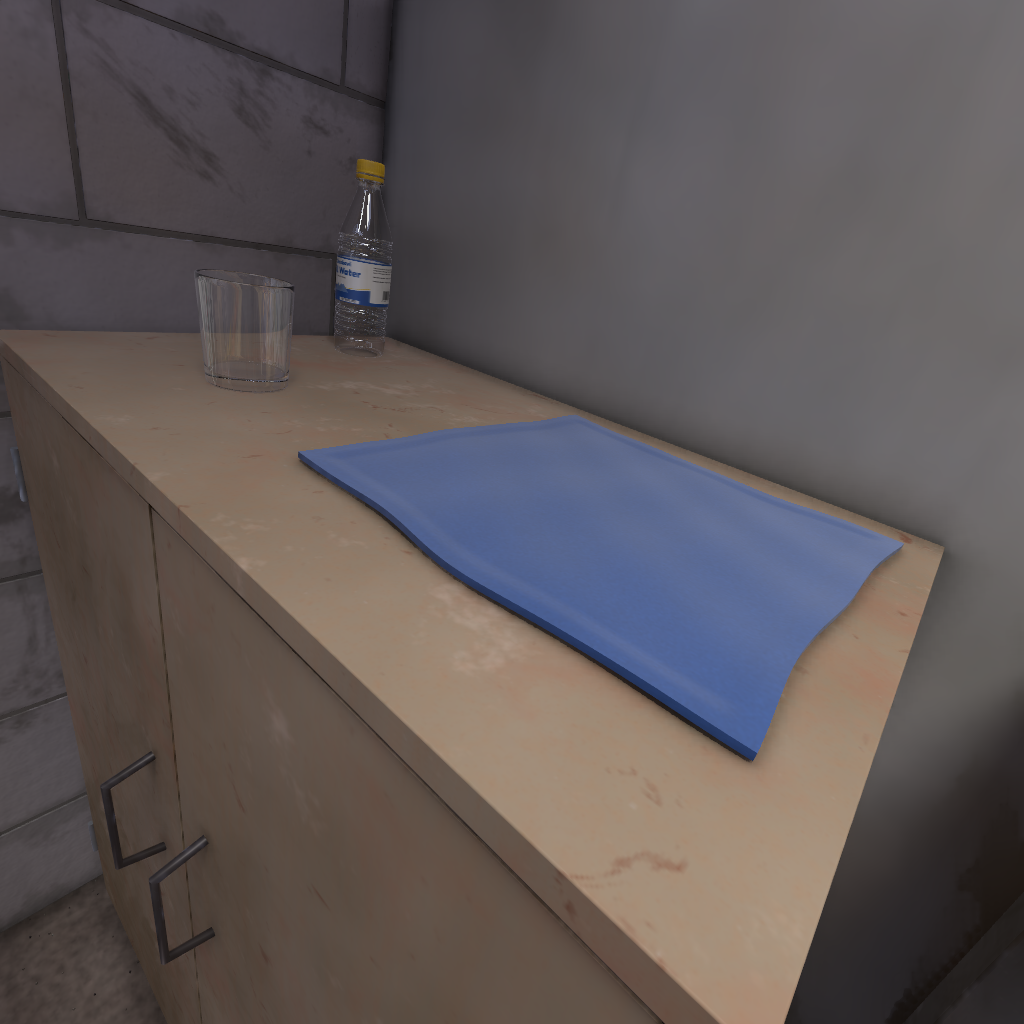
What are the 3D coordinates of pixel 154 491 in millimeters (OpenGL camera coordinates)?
(-206, 12, -325)

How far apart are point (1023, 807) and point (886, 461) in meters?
0.31

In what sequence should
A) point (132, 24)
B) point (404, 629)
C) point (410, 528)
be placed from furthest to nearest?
point (132, 24), point (410, 528), point (404, 629)

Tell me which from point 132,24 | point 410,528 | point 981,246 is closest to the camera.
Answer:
point 410,528

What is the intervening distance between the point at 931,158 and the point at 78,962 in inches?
55.08

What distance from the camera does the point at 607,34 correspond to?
560 millimetres

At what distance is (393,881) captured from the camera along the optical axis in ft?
0.78

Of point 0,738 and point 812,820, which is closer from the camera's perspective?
point 812,820

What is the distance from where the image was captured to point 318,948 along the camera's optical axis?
31.4cm

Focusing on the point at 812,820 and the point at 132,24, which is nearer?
the point at 812,820

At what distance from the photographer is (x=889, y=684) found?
0.28 m

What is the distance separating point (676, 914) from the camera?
0.16 m

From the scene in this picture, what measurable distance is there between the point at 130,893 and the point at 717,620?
2.860 feet

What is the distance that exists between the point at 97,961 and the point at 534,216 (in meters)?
1.22

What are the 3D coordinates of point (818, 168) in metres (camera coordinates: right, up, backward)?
(0.257, 0.288, -0.471)

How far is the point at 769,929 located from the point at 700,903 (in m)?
0.02

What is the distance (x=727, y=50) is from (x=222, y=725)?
66.7 centimetres

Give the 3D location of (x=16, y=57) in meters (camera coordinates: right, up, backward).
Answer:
(-0.448, 0.411, -0.508)

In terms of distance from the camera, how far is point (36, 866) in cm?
84.5

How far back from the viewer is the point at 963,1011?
451 mm

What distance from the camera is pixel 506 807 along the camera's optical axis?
0.581ft

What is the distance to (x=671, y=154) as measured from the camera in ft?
1.79

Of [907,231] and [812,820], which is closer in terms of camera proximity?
[812,820]
